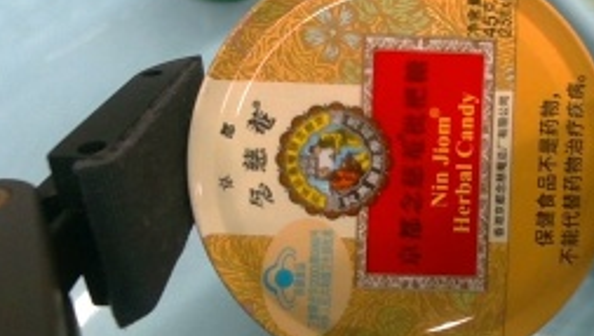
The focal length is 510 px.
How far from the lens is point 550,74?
0.228ft

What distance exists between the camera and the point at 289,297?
0.252 ft

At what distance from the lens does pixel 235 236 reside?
0.08 m

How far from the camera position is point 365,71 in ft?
0.24

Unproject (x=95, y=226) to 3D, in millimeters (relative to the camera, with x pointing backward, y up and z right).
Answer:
(-67, -7, -25)

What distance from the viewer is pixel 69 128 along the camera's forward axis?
19.8 centimetres

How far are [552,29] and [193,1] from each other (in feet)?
0.55

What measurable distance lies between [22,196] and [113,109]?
1.7 centimetres

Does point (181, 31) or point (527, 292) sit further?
point (181, 31)

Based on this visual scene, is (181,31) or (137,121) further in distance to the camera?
(181,31)

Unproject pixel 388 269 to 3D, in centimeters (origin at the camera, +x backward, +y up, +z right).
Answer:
(-7.4, -1.5, 1.3)

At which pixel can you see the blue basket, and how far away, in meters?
(12, 69), 0.204 meters

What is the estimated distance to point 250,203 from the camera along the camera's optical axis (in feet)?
0.25

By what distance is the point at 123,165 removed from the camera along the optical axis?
66 mm

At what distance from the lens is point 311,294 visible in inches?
3.01

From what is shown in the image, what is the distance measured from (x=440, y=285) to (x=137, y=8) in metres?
0.18
